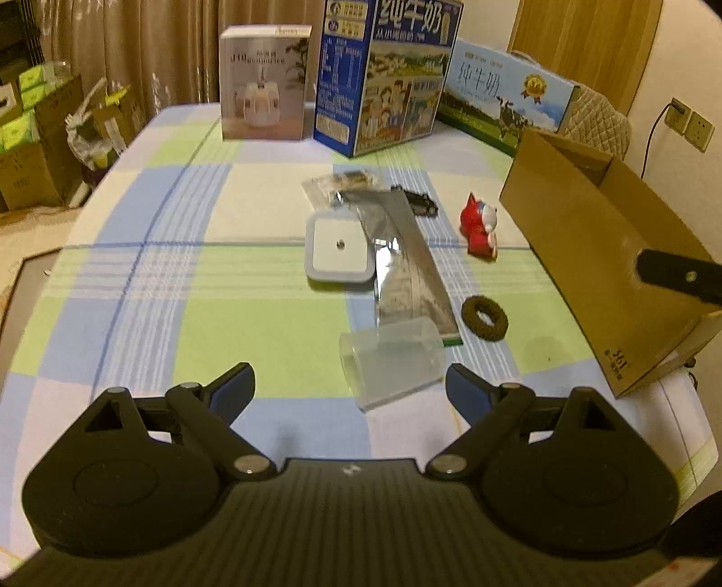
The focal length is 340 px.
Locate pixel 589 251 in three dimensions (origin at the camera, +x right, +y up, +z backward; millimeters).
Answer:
(257, 37, -297)

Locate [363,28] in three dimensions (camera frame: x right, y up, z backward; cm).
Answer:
(1.5, 33.0, -34.0)

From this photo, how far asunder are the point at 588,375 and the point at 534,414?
27.4 centimetres

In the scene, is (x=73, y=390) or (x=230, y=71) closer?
(x=73, y=390)

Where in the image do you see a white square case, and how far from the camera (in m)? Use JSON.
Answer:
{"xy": [338, 248], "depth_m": 0.306}

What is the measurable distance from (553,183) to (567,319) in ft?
0.534

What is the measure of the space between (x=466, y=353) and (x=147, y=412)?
0.260m

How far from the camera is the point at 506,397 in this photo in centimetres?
9.1

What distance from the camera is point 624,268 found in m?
0.247

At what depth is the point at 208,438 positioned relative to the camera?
0.067m

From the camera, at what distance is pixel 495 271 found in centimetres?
36.4

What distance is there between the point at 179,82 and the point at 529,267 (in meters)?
1.608

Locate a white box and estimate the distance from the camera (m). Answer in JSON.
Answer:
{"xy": [265, 85], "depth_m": 0.430}

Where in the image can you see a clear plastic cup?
(390, 361)

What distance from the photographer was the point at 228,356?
9.99 inches

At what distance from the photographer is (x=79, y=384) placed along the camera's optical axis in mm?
205

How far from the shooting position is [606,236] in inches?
10.58

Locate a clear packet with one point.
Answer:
(338,183)

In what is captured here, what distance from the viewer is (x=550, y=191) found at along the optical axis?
0.352 metres

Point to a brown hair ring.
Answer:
(486, 317)

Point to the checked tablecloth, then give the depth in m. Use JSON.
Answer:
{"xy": [181, 316], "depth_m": 0.272}

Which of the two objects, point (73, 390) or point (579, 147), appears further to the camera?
point (579, 147)

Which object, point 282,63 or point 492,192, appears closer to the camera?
point 282,63
